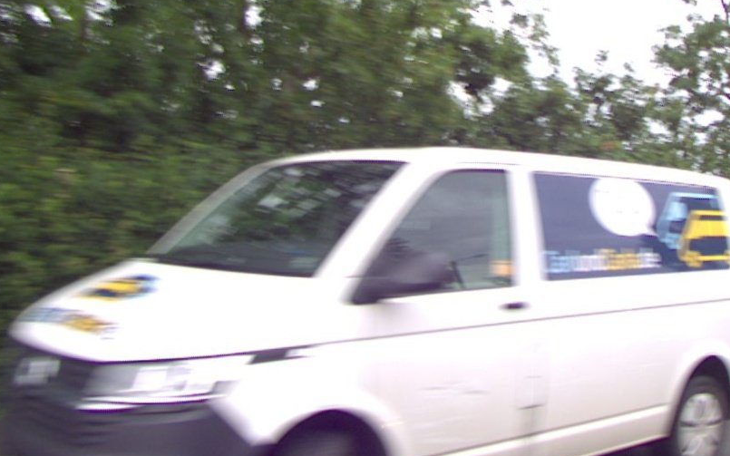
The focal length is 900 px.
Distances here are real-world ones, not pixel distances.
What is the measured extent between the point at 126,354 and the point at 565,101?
10.1 meters

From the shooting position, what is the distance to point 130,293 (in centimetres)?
392

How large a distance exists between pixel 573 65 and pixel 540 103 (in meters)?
2.16

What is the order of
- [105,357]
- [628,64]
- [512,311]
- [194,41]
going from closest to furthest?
[105,357]
[512,311]
[194,41]
[628,64]

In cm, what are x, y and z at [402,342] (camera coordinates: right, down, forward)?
(17, 49, 399)

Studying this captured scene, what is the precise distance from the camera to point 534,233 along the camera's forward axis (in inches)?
183

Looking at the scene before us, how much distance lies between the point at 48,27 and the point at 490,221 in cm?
539

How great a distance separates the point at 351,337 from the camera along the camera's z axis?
3831 millimetres

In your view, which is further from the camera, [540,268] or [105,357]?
[540,268]

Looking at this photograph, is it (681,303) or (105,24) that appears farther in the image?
(105,24)

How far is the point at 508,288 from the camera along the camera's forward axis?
4433mm

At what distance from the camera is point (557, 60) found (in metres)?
12.4

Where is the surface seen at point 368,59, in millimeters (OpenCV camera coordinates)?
(66, -1780, 9937)

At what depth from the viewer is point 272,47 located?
996cm

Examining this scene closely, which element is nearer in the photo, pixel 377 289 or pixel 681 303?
pixel 377 289

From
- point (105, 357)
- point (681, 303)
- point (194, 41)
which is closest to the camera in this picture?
point (105, 357)

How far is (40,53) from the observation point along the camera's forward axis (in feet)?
26.8

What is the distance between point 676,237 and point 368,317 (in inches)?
98.1

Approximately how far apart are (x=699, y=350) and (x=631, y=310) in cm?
76

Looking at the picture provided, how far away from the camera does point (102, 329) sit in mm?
3680

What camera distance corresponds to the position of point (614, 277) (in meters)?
4.97

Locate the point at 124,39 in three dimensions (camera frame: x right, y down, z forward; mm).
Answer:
(-2005, -1528, 7812)

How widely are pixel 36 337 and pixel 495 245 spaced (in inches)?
88.0
